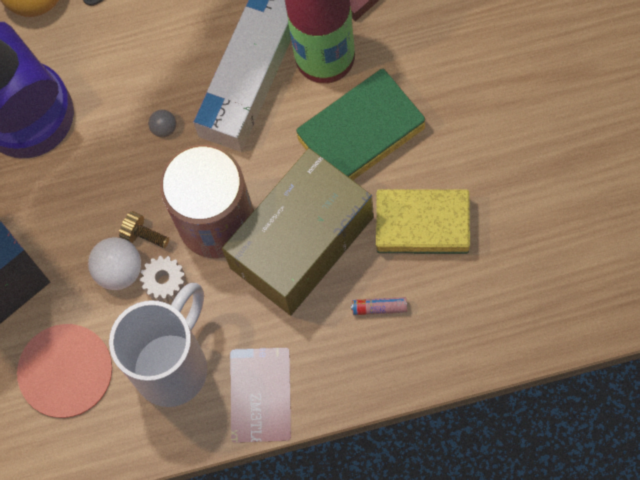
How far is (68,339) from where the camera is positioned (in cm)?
140.4

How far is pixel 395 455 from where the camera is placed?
2076 millimetres

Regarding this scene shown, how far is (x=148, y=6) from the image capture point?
151.0 cm

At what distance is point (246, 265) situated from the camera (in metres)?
1.352

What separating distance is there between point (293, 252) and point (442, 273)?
148mm

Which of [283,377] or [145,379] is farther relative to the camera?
[283,377]

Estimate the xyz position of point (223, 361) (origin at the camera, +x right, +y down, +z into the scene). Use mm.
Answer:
(-89, 112, 1393)

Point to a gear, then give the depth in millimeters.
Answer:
[160,271], 1408 millimeters

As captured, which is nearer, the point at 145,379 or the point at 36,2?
the point at 145,379

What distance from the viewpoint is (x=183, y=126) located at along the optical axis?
57.77 inches

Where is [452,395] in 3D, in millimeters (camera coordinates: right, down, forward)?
(120, 141, 1370)

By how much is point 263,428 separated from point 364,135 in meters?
0.290

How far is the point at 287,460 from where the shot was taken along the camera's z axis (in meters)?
2.083

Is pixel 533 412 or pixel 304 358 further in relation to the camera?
pixel 533 412

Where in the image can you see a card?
[260,395]

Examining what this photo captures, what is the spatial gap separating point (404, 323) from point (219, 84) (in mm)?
286

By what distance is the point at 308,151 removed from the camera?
4.534 ft

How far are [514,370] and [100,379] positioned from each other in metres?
0.378

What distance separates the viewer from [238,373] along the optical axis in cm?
138.7
